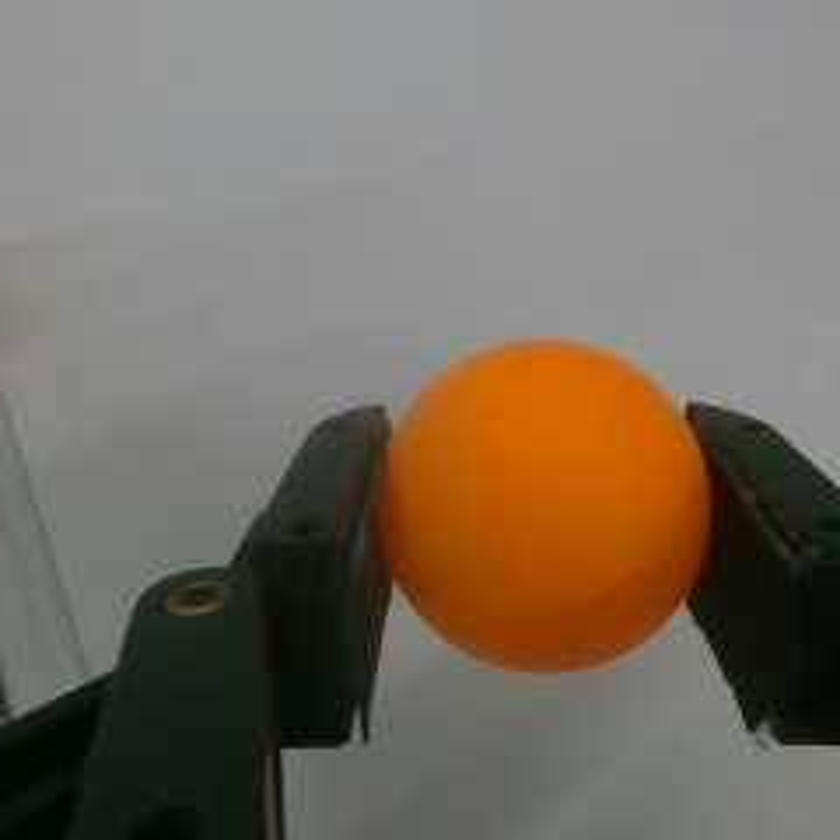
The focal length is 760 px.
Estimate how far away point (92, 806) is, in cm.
4.8
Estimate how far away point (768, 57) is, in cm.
30.5
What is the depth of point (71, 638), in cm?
15.8
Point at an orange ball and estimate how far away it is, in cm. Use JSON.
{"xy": [547, 481], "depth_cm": 7.5}
